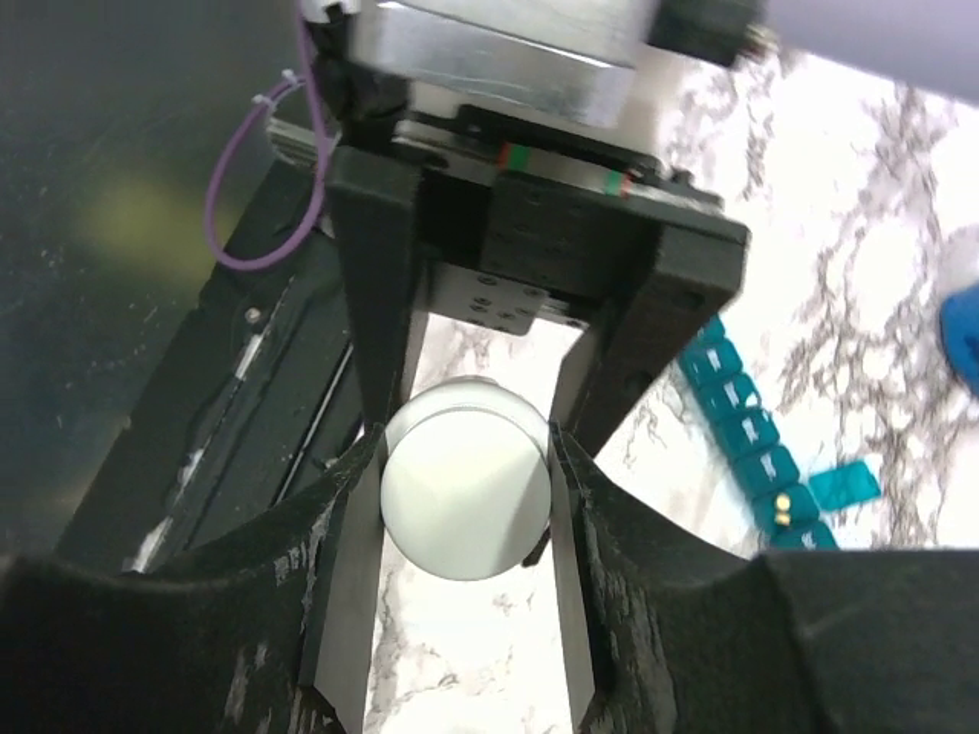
Input: tool tip to the white cap @ (467, 480), distance please
(in inches) Digits only.
Output: 0.6
